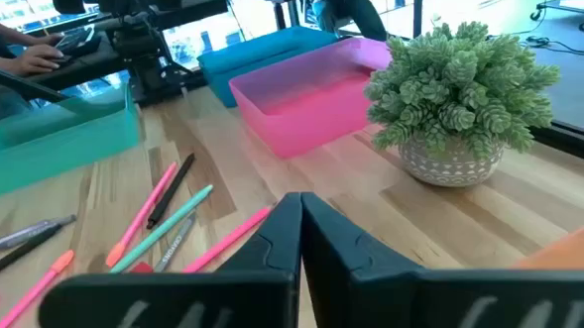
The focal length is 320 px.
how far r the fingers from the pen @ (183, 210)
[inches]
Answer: 11.0 in.
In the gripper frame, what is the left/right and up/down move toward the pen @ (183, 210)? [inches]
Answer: Move 4.4 in left and 5.3 in down.
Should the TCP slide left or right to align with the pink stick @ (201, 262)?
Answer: left
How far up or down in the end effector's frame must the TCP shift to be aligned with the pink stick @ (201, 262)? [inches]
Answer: Move the gripper 5.8 in down.
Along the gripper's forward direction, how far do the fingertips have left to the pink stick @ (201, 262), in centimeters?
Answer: It's 14.7 cm.
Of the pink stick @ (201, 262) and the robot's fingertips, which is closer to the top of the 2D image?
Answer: The robot's fingertips are closer to the top edge than the pink stick @ (201, 262).
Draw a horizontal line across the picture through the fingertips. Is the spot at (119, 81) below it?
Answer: No.
